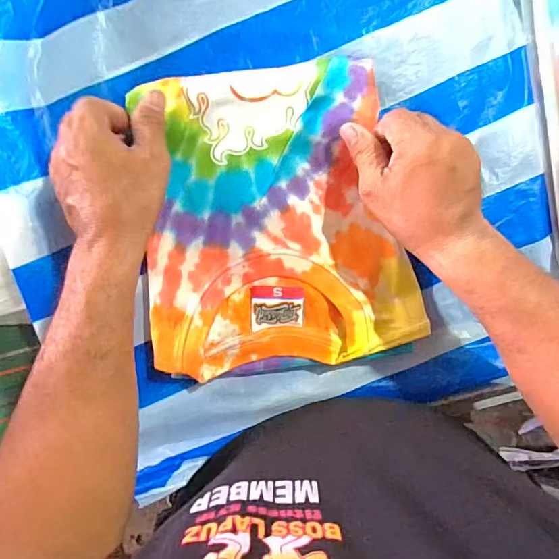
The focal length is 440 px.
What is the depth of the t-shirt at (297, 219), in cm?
40.1
